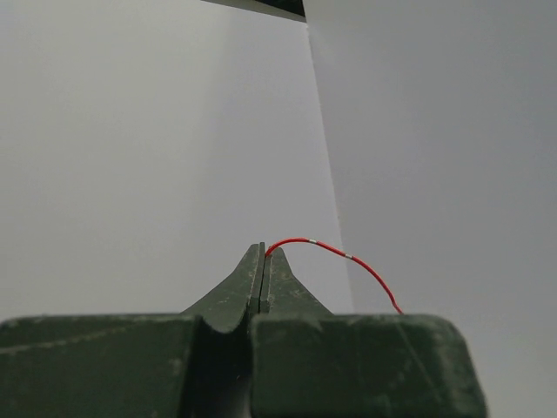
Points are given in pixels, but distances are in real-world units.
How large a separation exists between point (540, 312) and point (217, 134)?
0.565 metres

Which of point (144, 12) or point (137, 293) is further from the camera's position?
point (144, 12)

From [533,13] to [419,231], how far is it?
1.101 feet

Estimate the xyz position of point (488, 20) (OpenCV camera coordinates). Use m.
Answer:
(0.266, -0.247, 0.431)

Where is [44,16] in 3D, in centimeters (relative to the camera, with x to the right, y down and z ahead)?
(-31.8, -26.6, 45.5)

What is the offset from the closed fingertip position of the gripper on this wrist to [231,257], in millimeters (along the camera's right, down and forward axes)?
(-74, 54, 399)

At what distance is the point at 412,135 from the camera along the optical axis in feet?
1.773

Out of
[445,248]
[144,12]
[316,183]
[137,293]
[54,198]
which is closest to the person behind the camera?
[54,198]

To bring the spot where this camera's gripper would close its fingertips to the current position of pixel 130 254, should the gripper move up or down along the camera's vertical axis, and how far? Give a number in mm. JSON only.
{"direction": "down", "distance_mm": 42}

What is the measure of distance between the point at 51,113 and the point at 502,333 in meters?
0.760

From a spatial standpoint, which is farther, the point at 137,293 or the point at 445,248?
the point at 445,248

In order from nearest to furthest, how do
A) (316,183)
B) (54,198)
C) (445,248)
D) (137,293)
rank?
(54,198), (137,293), (445,248), (316,183)

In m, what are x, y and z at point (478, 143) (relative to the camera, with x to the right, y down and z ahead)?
(0.287, -0.103, 0.492)

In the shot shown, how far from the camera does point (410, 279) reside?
0.639 metres

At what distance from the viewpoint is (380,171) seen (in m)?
0.595

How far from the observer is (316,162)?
0.653 meters

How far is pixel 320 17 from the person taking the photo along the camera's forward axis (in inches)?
23.07

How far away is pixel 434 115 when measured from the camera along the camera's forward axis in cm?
51.1

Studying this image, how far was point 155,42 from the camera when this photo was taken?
0.522 m

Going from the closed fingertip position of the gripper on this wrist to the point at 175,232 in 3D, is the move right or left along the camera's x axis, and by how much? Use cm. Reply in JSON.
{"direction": "left", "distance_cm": 15.2}

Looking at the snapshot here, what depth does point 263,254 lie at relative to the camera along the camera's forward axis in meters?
0.130

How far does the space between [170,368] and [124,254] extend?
49.6 cm

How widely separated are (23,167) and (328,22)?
0.510m

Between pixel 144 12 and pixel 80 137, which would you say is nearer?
pixel 80 137

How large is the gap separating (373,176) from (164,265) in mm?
380

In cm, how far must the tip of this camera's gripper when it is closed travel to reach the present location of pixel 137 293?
40.0

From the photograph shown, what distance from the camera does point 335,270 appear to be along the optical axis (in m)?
0.673
